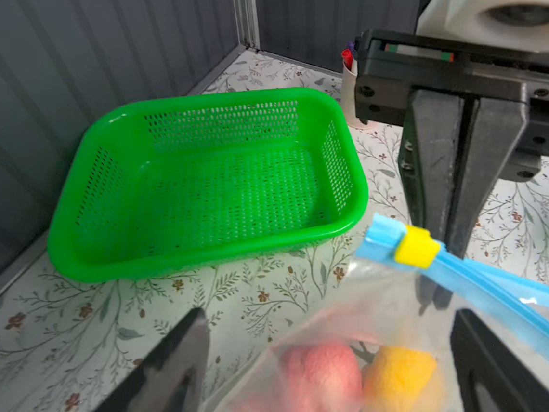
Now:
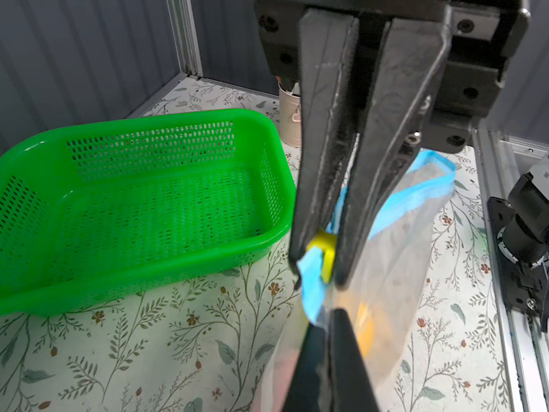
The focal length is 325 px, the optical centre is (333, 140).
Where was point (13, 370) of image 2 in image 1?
[110, 326]
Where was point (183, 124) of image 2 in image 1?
[250, 102]
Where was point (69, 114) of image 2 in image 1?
[143, 87]
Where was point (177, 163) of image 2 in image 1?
[243, 140]
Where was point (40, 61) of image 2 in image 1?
[120, 35]
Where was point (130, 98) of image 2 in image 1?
[195, 71]
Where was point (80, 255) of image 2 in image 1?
[159, 225]
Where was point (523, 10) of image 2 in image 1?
moved
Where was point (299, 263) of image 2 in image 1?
moved
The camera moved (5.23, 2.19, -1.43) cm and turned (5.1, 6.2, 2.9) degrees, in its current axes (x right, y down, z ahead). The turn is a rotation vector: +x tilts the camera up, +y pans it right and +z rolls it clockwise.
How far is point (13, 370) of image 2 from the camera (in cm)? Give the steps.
Same point in image 1: (110, 326)
Lens distortion: small, but non-square pixels can throw off triangulation
Estimated depth: about 35.3 cm
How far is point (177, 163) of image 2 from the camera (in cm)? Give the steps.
Same point in image 1: (243, 140)
Lens distortion: small
Corrected for the turn = (243, 140) rotated by (-5.1, -6.2, -2.9) degrees = (204, 175)
Shift in x = 204 - 177 = 27 px
Pixels from centre = 204 - 333 = -129 px
Depth = (focal length * move right - pixels from centre * move ahead) / shift = (325 * 5.23 - (-129) * (-1.43)) / 27 = (1699.75 - 184.47) / 27 = 1515.28 / 27 = 56.1 cm
